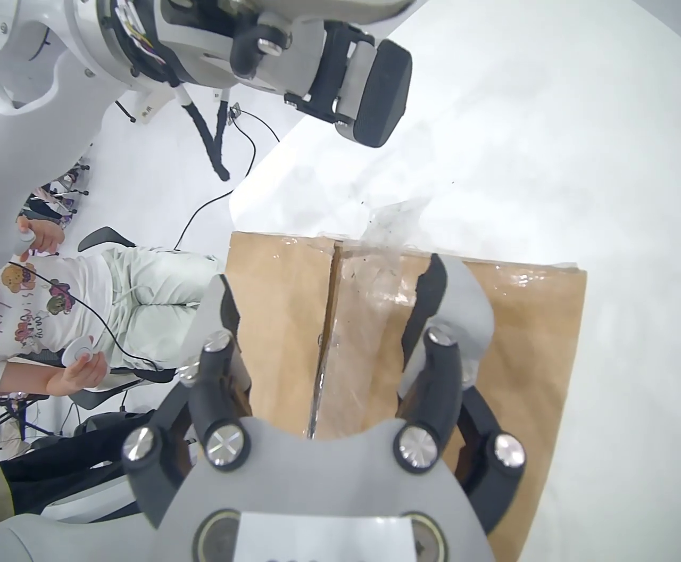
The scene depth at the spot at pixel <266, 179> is 457mm.
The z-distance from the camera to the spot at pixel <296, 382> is 171mm.
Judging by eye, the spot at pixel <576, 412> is 197mm from the camera.
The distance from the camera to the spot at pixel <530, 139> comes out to 246mm.
